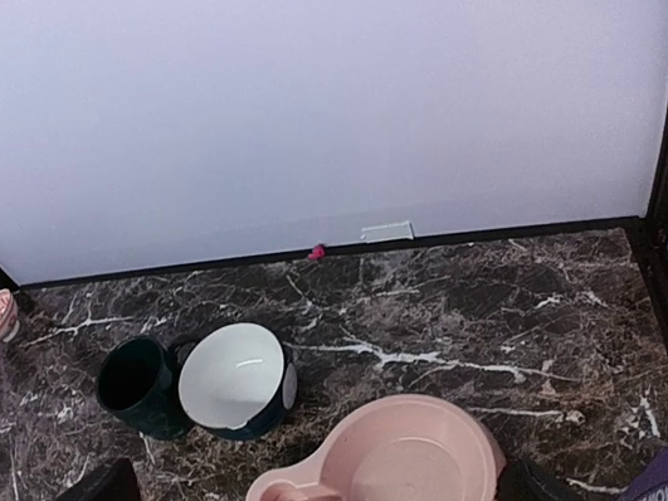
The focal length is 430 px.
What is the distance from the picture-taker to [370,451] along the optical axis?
0.331 meters

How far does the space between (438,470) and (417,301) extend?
18.4 cm

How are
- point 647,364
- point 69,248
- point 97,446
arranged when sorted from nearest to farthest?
point 647,364 → point 97,446 → point 69,248

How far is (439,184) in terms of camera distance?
1.560ft

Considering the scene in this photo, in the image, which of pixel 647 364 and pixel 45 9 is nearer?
pixel 647 364

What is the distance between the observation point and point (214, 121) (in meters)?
0.457

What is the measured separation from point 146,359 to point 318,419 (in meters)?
0.194

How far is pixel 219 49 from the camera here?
1.285ft

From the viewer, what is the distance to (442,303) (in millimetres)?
435

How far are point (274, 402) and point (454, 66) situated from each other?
34.5cm

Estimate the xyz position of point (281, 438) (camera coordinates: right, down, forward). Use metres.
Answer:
(-0.049, 0.177, 0.379)

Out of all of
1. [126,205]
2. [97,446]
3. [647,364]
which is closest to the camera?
[647,364]

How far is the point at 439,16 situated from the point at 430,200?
0.703 ft

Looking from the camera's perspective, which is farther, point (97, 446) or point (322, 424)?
point (97, 446)

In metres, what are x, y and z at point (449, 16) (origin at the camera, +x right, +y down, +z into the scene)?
(0.105, -0.209, 0.340)

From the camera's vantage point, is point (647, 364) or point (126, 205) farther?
point (126, 205)

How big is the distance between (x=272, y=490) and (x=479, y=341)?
0.758 feet

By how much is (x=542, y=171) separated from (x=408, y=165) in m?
0.153

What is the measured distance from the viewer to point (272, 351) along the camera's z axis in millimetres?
388

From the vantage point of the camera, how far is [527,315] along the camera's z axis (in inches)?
15.47

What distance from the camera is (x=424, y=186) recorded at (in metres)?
0.482

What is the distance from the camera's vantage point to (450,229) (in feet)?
1.705

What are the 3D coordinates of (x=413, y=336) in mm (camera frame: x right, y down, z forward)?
(79, 85, 418)
